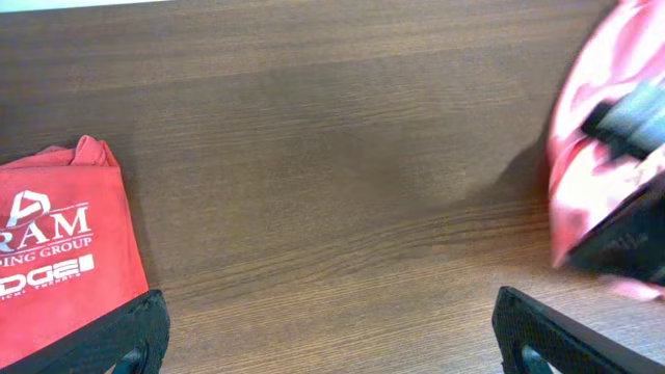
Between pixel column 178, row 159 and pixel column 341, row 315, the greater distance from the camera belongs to pixel column 178, row 159.
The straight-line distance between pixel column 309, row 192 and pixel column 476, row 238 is 19.2 cm.
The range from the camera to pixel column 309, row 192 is 37.6 cm.
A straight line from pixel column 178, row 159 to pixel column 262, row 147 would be 9.4 cm long.
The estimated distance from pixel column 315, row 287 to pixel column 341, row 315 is 3.7 cm.
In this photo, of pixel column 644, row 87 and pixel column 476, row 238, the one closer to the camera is pixel column 644, row 87.
